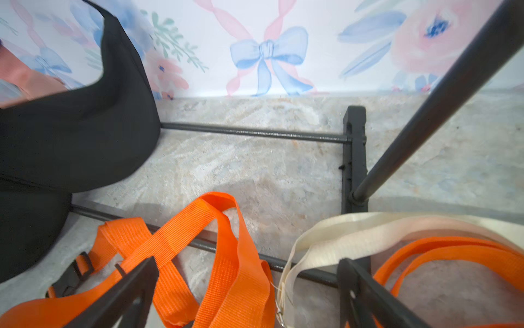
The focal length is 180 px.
[INFO] fingertips to the orange strap at (452,245): 24 cm.
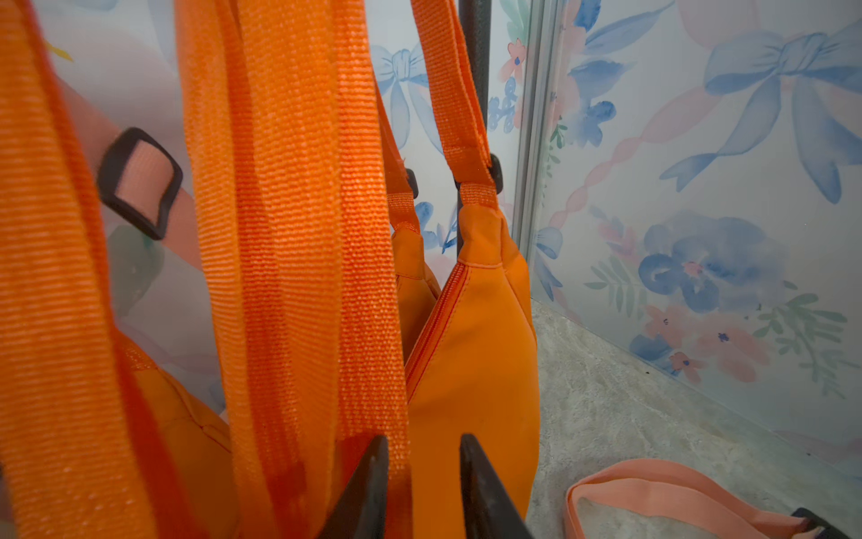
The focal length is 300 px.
[INFO] fingertips to the black plastic buckle at (118,154): 16 cm.
